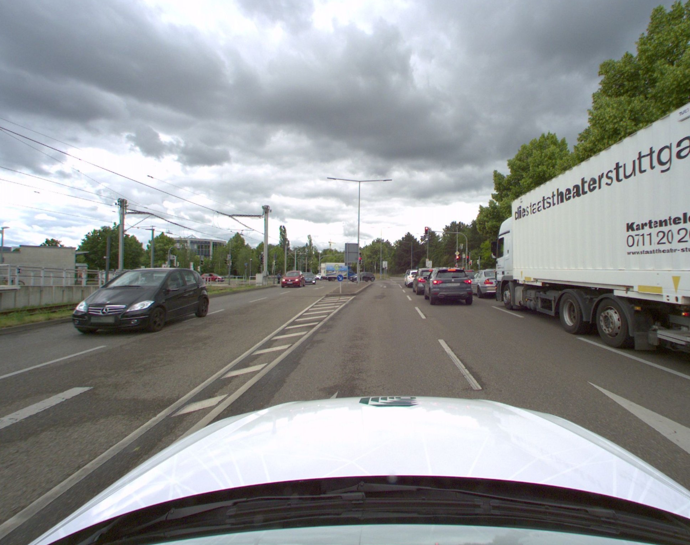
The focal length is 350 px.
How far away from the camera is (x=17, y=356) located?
23.1 ft

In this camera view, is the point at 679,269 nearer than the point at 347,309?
Yes

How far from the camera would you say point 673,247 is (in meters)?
4.40

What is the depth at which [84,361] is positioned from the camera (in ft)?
21.2

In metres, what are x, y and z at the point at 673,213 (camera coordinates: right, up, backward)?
(4.62, 0.82, -4.38)

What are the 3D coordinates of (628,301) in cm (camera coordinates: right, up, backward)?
(501, -51, -561)

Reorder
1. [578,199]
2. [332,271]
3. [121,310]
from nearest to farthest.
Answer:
[578,199], [121,310], [332,271]

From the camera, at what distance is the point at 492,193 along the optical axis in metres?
30.2

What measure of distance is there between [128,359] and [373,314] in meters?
6.99

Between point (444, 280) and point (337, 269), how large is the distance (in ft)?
167

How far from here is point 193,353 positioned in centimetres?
680

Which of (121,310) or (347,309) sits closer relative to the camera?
(121,310)

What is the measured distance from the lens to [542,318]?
31.2 feet

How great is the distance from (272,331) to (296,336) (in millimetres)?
965

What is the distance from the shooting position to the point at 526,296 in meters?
10.3

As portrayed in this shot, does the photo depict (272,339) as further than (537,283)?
No

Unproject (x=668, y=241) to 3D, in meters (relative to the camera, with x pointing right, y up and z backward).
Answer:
(4.65, 0.43, -4.49)

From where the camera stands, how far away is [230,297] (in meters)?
20.9

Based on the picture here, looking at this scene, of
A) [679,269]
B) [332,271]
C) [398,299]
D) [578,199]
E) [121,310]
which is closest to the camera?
[679,269]

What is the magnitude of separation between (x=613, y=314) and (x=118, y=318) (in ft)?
35.9

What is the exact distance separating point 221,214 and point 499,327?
102ft

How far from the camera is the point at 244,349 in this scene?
6.98m

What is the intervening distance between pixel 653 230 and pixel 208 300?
466 inches
